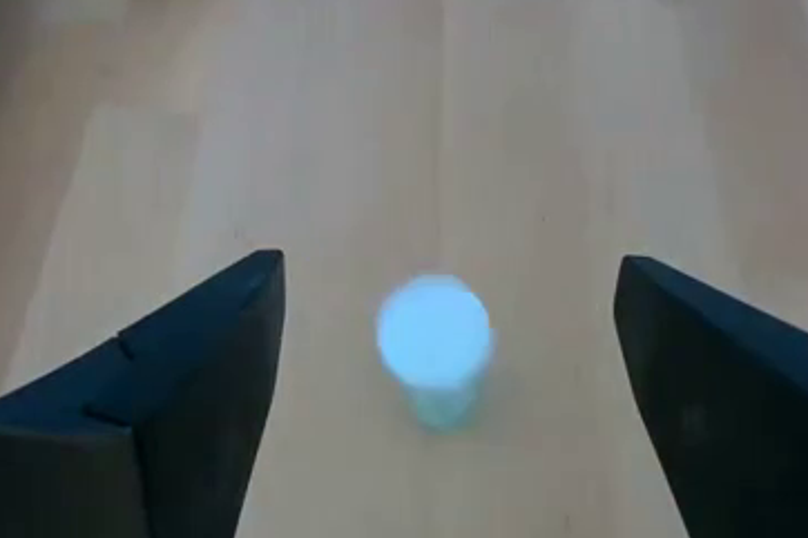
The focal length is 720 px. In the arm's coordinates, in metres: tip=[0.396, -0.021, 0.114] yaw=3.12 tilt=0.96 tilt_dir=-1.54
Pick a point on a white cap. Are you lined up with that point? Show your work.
White cap: pixel (434, 322)
Where the gripper would land if lowered straight down: (459, 467)
Error right in the picture ≈ -0.004 m
Error up in the picture ≈ 0.018 m
Picture right, in the arm's axes = (cos(yaw), sin(yaw)) = (cos(3.12), sin(3.12)) = (-1.000, 0.022)
Picture up, in the arm's axes = (-sin(yaw), cos(yaw)) = (-0.022, -1.000)
Move = error right · picture right + error up · picture up = -0.004 · (-1.000, 0.022) + 0.018 · (-0.022, -1.000) = (0.004, -0.018) m
Target = tip + move = (0.396, -0.021) + (0.004, -0.018) = (0.400, -0.039) m
Length of the move = √(0.004² + (-0.018)²) = 0.018 m
Lined up (within 0.02 m)? 0.018 < 0.02, so yes
